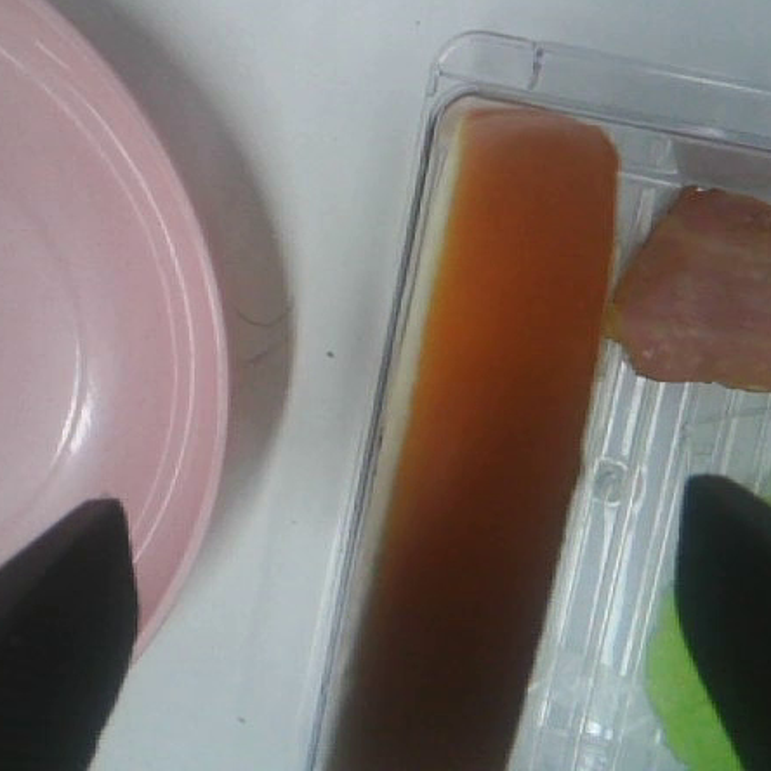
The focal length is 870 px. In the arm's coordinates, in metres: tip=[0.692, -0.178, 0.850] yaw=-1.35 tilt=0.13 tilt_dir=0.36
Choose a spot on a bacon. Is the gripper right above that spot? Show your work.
Bacon: pixel (745, 294)
Spot straight below the gripper: (394, 550)
Error right in the image ≈ 0.087 m
Error up in the image ≈ 0.017 m
Image right, in the arm's axes = (cos(yaw), sin(yaw)) = (cos(-1.35), sin(-1.35)) = (0.219, -0.976)
Image up, in the arm's axes = (-sin(yaw), cos(yaw)) = (0.976, 0.219)
Move = error right × image right + error up × image up = 0.087 × (0.219, -0.976) + 0.017 × (0.976, 0.219) = (0.036, -0.081) m
Goal = tip + move = (0.692, -0.178) + (0.036, -0.081) = (0.728, -0.259) m
Distance to move = √(0.036² + (-0.081)²) = 0.089 m
Lined up (within 0.02 m)? 0.089 ≥ 0.02, so no
